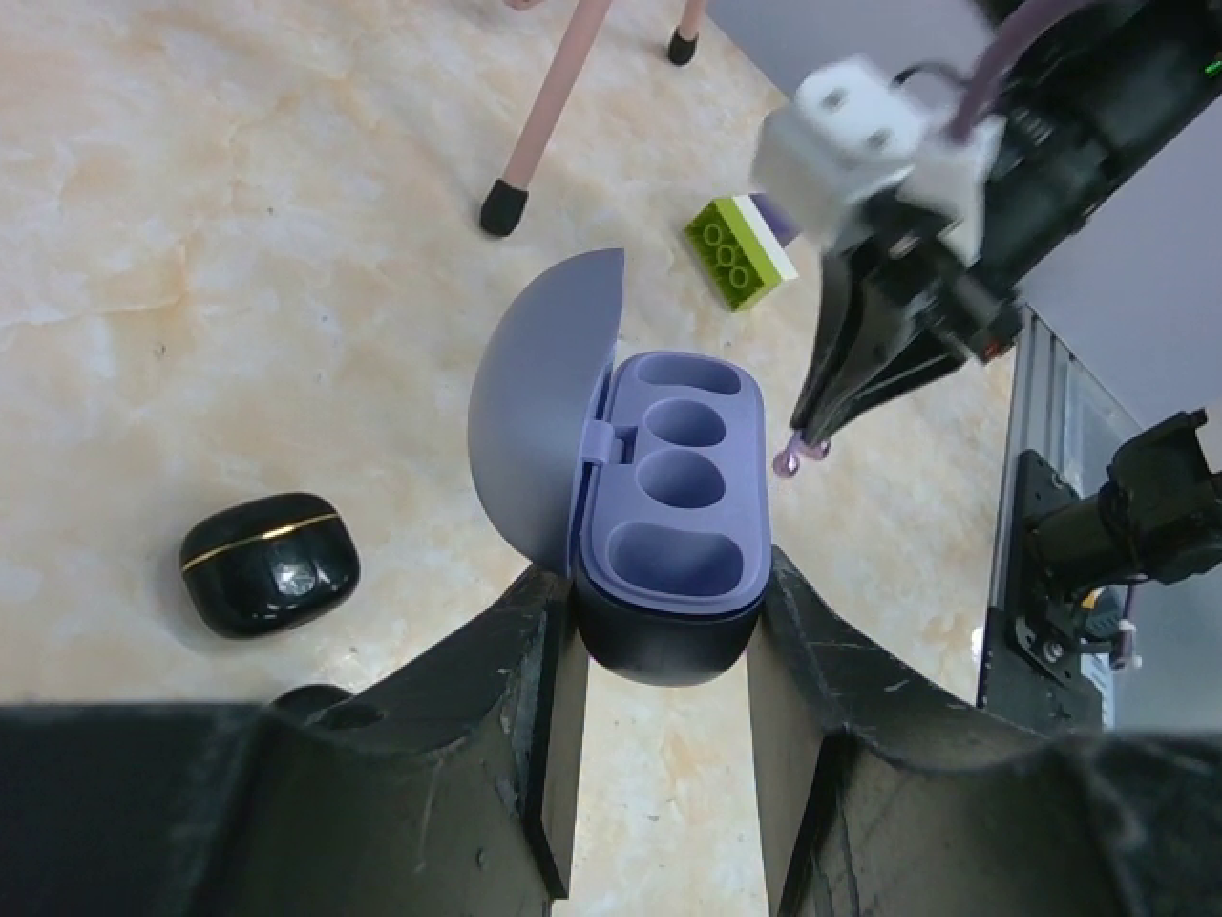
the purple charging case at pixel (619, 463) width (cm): 6.0
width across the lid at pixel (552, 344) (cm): 1.9
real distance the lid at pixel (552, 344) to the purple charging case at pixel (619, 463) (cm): 2.0
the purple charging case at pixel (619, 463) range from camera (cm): 12.5
